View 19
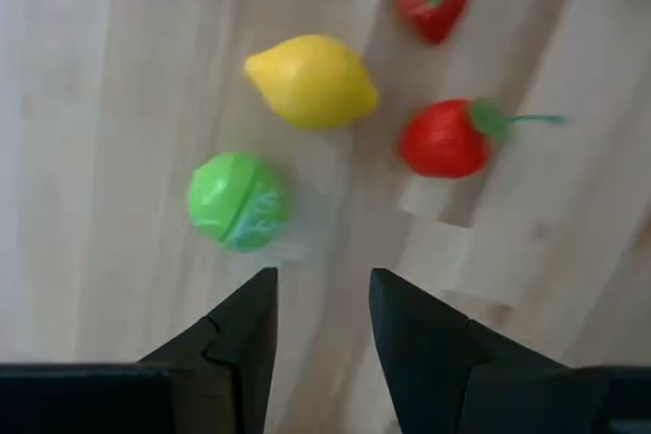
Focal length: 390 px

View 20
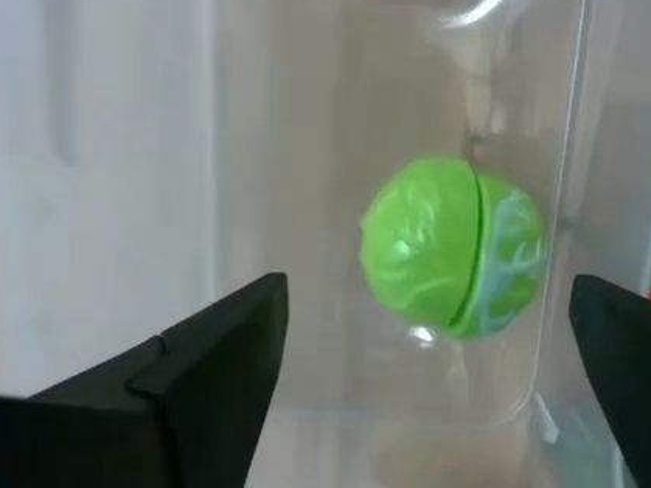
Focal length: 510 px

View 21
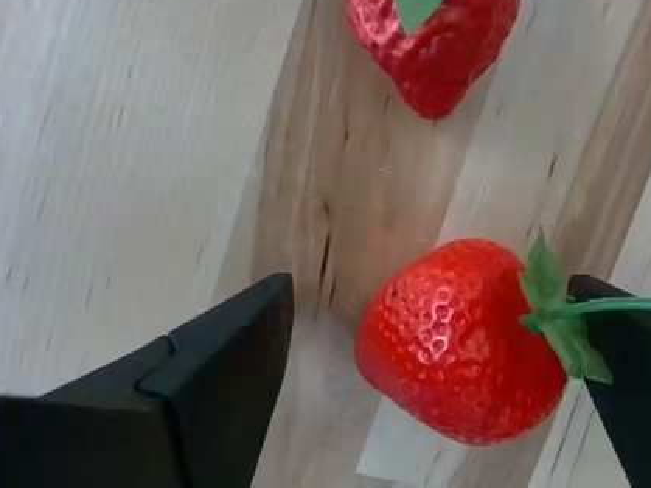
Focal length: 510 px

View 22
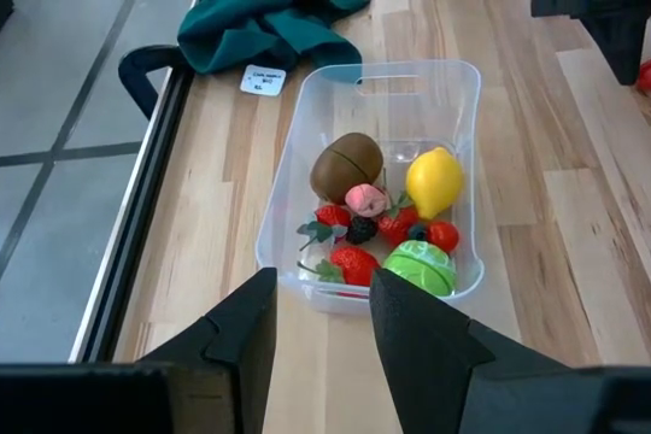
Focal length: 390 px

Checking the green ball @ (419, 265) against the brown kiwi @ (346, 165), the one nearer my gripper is the green ball.
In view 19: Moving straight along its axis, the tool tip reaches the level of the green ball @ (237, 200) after 8.0 cm.
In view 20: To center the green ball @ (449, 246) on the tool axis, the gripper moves 0.4 cm to the right and 0.4 cm up.
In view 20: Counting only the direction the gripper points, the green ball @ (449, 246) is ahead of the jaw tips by 2.1 cm.
